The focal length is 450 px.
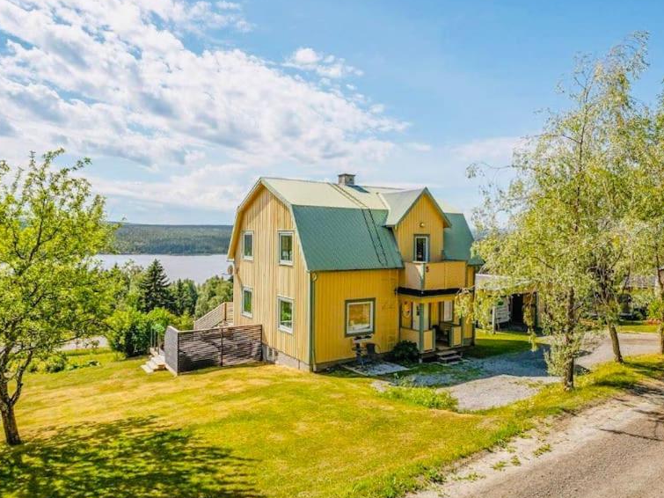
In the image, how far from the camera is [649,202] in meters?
12.7

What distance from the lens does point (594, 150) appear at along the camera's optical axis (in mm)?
11790

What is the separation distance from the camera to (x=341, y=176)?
23.6m

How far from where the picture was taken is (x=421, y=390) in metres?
14.5

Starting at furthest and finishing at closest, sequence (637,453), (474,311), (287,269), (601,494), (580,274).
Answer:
(287,269) → (474,311) → (580,274) → (637,453) → (601,494)

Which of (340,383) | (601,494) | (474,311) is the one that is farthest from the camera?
(340,383)

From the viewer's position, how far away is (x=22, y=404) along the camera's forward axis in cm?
1668

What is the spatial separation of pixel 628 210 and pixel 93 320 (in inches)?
573

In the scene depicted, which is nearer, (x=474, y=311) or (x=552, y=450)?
(x=552, y=450)

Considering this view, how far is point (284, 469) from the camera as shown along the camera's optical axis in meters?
9.37

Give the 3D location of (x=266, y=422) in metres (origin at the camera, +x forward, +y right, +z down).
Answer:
(12.27, -1.72, 4.62)

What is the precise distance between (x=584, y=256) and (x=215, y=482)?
384 inches

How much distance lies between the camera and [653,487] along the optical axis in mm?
7762

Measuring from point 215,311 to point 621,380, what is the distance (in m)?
21.9

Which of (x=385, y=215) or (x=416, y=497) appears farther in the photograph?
(x=385, y=215)

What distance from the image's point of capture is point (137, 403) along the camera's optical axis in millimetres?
15243

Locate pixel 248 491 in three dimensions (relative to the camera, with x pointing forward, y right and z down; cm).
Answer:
(844, -151, 441)

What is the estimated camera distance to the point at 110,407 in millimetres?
15015

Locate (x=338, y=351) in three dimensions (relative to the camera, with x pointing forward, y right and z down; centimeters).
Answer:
(1846, 28, 416)

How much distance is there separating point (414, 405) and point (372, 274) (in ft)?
22.7

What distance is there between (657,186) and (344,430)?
12343 millimetres

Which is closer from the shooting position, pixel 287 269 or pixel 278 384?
pixel 278 384

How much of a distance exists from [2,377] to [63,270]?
117 inches
